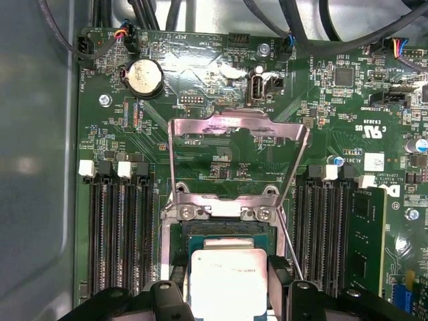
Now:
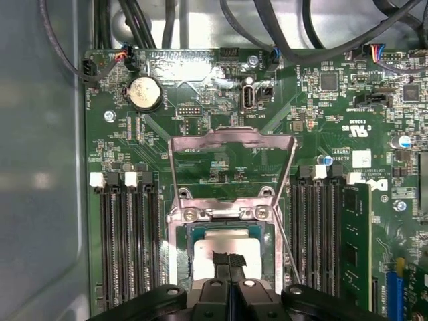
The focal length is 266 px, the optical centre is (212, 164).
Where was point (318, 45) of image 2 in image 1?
[334, 37]
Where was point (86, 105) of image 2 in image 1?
[80, 87]
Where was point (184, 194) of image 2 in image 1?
[182, 189]
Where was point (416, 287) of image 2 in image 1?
[426, 303]
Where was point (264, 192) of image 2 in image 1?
[268, 191]
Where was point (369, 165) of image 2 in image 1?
[382, 169]
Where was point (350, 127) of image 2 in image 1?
[363, 127]
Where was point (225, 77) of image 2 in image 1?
[232, 66]
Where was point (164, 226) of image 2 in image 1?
[157, 223]
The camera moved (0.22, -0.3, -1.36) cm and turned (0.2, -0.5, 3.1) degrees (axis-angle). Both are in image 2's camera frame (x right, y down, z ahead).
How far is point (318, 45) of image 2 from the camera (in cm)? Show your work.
Same point in image 1: (334, 37)
Lens distortion: small
Corrected for the turn = (334, 37) rotated by (-0.2, 0.5, -3.1) degrees = (330, 31)
Parallax in y = 31 - 45 = -14 px
Pixels from centre = 31 - 164 = -133 px
Depth = (focal length * move down - pixels from centre * move ahead) / parallax = (266 * (-0.3) - (-133) * (-1.36)) / (-14) = (-79.8 - 180.88) / (-14) = -260.68 / (-14) = 18.6 cm
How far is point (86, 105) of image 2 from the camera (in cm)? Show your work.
Same point in image 1: (80, 87)
Lens distortion: small
Corrected for the turn = (80, 87) rotated by (-0.2, 0.5, -3.1) degrees = (79, 95)
Parallax in y = 95 - 105 = -10 px
Pixels from centre = 95 - 164 = -69 px
Depth = (focal length * move down - pixels from centre * move ahead) / parallax = (266 * (-0.3) - (-69) * (-1.36)) / (-10) = (-79.8 - 93.84) / (-10) = -173.64 / (-10) = 17.4 cm
